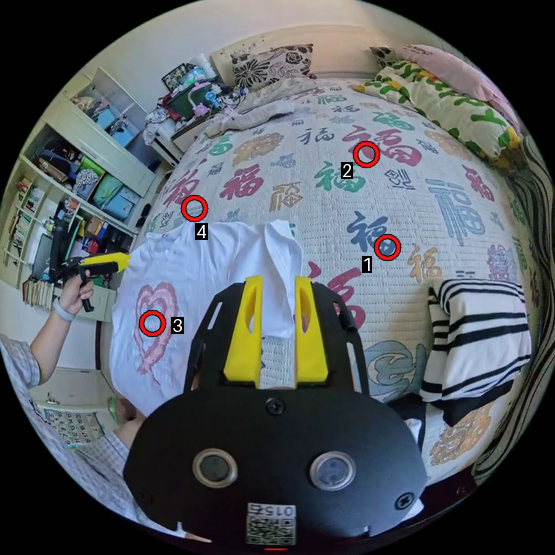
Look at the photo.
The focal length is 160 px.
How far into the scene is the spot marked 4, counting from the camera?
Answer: Around 43.0 cm.
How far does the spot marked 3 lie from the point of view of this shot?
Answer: The camera is 36.3 cm from the spot marked 3.
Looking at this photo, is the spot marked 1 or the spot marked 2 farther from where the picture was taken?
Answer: It's the spot marked 2.
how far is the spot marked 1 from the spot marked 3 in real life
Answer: It comes to 56.8 cm.
